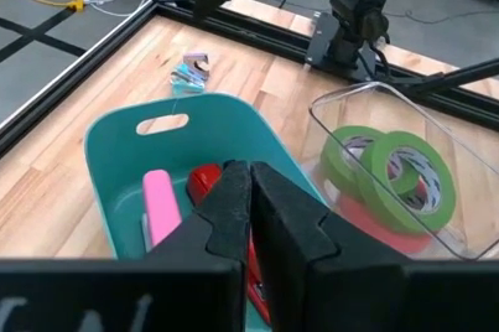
The real-world width of the green tape located at (403,144) is close to 12.2 cm.
The estimated depth of the container located at (432,218) from the camera is 45.4 cm.
The straight-line distance between the green tape located at (403,144) and the teal bin located at (227,133) is 21.6 cm.
